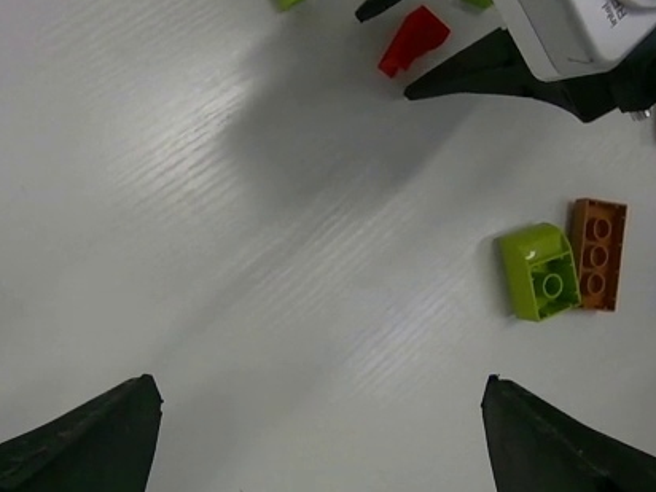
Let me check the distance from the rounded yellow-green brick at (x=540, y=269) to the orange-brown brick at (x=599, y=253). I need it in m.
Roughly 0.050 m in a straight line.
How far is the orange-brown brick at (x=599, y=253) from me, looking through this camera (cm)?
About 36.6 cm.
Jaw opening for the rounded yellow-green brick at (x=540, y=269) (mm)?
38 mm or so.
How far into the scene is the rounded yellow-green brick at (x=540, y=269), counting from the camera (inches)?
I'd say 13.5 in.
